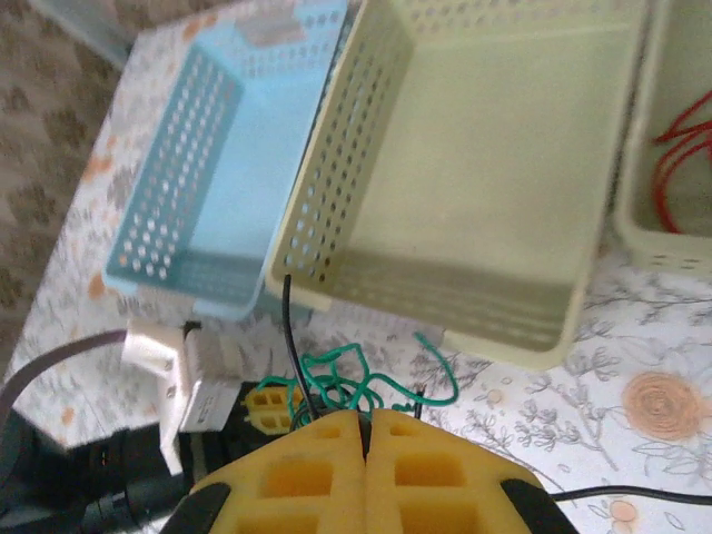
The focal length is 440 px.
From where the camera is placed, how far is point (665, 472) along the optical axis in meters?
0.245

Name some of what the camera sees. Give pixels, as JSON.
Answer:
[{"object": "red cable", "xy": [679, 156]}]

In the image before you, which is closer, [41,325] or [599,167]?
[599,167]

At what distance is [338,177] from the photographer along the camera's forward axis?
36.7cm

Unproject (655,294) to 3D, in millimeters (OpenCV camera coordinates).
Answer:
(189, 18, 273)

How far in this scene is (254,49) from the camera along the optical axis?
1.532 ft

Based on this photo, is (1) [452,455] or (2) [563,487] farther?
(2) [563,487]

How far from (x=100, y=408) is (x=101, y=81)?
1.929ft

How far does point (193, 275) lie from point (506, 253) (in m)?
0.332

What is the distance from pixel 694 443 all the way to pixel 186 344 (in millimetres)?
288

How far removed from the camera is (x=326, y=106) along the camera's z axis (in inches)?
13.55

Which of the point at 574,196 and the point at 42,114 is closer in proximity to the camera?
the point at 574,196

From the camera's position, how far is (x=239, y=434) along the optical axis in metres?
0.260

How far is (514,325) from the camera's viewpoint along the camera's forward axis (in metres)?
0.306

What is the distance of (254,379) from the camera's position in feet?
1.315

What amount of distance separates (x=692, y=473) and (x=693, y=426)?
2.5 cm

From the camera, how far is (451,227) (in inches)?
13.82

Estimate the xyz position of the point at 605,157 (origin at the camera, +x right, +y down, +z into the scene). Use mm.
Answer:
(134, -59, 234)
